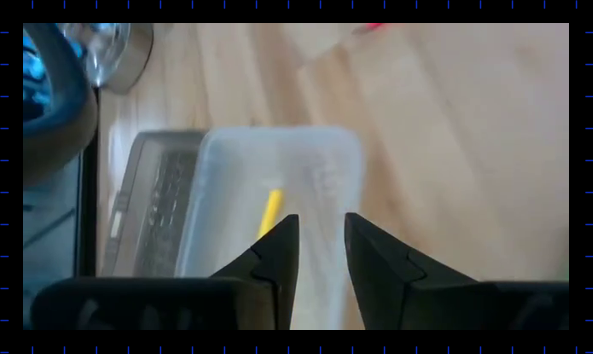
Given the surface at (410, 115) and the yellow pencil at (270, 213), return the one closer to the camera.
surface at (410, 115)
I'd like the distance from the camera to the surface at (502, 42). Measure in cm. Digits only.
16.2
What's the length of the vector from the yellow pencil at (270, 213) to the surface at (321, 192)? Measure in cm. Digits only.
4.3
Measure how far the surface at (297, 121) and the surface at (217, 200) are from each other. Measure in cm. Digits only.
9.6
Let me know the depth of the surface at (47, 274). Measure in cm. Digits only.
245.6
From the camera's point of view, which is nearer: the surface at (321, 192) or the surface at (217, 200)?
surface at (321, 192)
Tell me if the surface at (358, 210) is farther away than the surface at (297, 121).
No
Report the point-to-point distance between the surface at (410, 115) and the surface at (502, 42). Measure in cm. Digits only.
6.4
